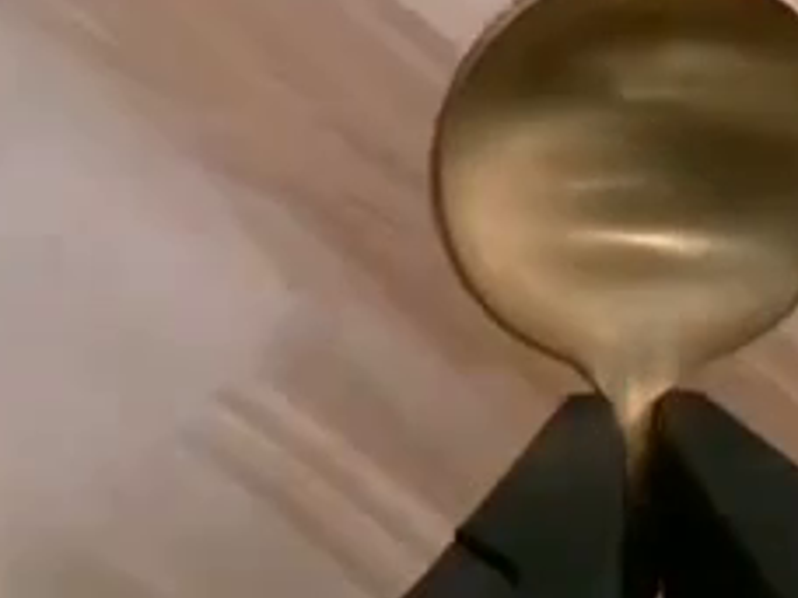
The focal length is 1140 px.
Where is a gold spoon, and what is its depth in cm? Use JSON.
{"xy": [645, 131], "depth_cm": 10.9}
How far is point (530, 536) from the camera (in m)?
0.074
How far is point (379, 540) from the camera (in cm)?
14.1
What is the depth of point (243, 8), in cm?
15.0
